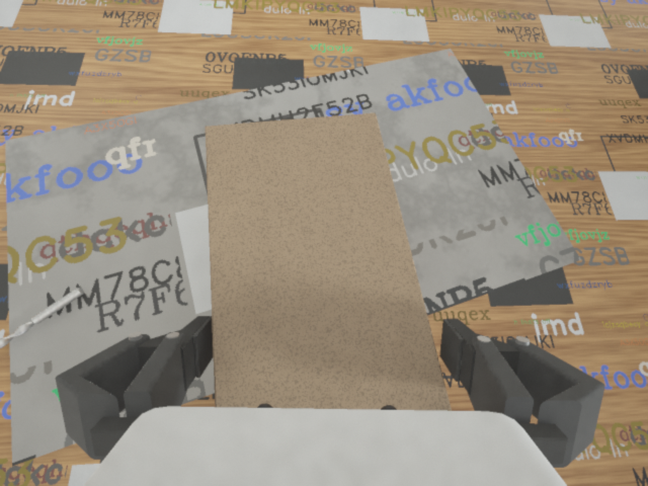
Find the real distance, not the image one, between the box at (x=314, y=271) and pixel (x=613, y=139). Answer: 28.2 centimetres
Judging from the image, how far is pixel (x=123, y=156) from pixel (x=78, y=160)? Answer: 2.9 centimetres
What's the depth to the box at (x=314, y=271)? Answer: 14.2 centimetres
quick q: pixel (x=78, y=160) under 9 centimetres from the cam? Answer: No
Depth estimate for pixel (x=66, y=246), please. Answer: 19.2 centimetres
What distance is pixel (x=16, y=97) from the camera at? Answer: 22.8 centimetres
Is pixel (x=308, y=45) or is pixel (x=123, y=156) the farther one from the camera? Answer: Pixel (x=308, y=45)
